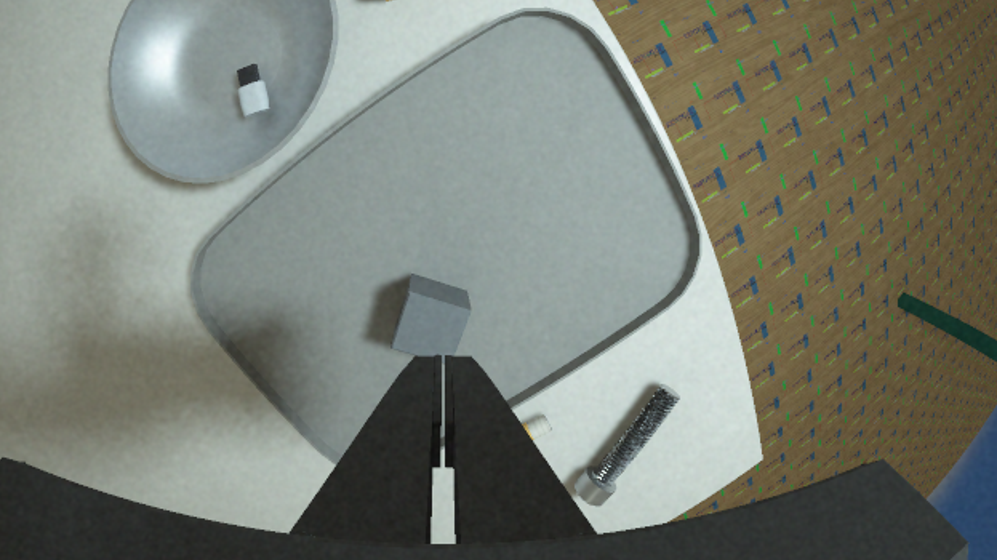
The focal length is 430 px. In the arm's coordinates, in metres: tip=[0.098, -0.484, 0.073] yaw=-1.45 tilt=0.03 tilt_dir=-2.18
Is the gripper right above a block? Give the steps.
Block: pixel (431, 319)
Spot straight below the gripper: (438, 258)
Gap right in the image ≈ -0.004 m
Gap up in the image ≈ -0.025 m
Image right, in the arm's axes = (cos(yaw), sin(yaw)) = (cos(-1.45), sin(-1.45)) = (0.121, -0.993)
Image up, in the arm's axes = (-sin(yaw), cos(yaw)) = (0.993, 0.121)
Move = gap right * image right + gap up * image up = -0.004 * (0.121, -0.993) + (-0.025) * (0.993, 0.121) = (-0.025, 0.001) m
Goal = tip + move = (0.098, -0.484) + (-0.025, 0.001) = (0.073, -0.483) m
Length of the move = sqrt((-0.025)^2 + 0.001^2) = 0.025 m
Lined up (within 0.02 m)? 0.025 >= 0.02, so no
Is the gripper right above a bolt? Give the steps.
Bolt: pixel (626, 448)
Spot straight below the gripper: (438, 258)
Gap right in the image ≈ 0.142 m
Gap up in the image ≈ -0.141 m
Image right, in the arm's axes = (cos(yaw), sin(yaw)) = (cos(-1.45), sin(-1.45)) = (0.121, -0.993)
Image up, in the arm's axes = (-sin(yaw), cos(yaw)) = (0.993, 0.121)
Move = gap right * image right + gap up * image up = 0.142 * (0.121, -0.993) + (-0.141) * (0.993, 0.121) = (-0.123, -0.158) m
Goal = tip + move = (0.098, -0.484) + (-0.123, -0.158) = (-0.025, -0.642) m
Length of the move = sqrt((-0.123)^2 + (-0.158)^2) = 0.200 m
Lined up (within 0.02 m)? 0.200 >= 0.02, so no
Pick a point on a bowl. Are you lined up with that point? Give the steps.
Bowl: pixel (205, 45)
Spot straight below the gripper: (438, 258)
Gap right in the image ≈ -0.147 m
Gap up in the image ≈ 0.142 m
Image right, in the arm's axes = (cos(yaw), sin(yaw)) = (cos(-1.45), sin(-1.45)) = (0.121, -0.993)
Image up, in the arm's axes = (-sin(yaw), cos(yaw)) = (0.993, 0.121)
Move = gap right * image right + gap up * image up = -0.147 * (0.121, -0.993) + 0.142 * (0.993, 0.121) = (0.123, 0.163) m
Goal = tip + move = (0.098, -0.484) + (0.123, 0.163) = (0.221, -0.321) m
Length of the move = sqrt(0.123^2 + 0.163^2) = 0.204 m
Lined up (within 0.02 m)? 0.204 >= 0.02, so no
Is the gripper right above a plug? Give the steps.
Plug: pixel (252, 92)
Spot straight below the gripper: (438, 258)
Gap right in the image ≈ -0.107 m
Gap up in the image ≈ 0.105 m
Image right, in the arm's axes = (cos(yaw), sin(yaw)) = (cos(-1.45), sin(-1.45)) = (0.121, -0.993)
Image up, in the arm's axes = (-sin(yaw), cos(yaw)) = (0.993, 0.121)
Move = gap right * image right + gap up * image up = -0.107 * (0.121, -0.993) + 0.105 * (0.993, 0.121) = (0.091, 0.119) m
Goal = tip + move = (0.098, -0.484) + (0.091, 0.119) = (0.189, -0.365) m
Length of the move = sqrt(0.091^2 + 0.119^2) = 0.150 m
Lined up (within 0.02 m)? 0.150 >= 0.02, so no
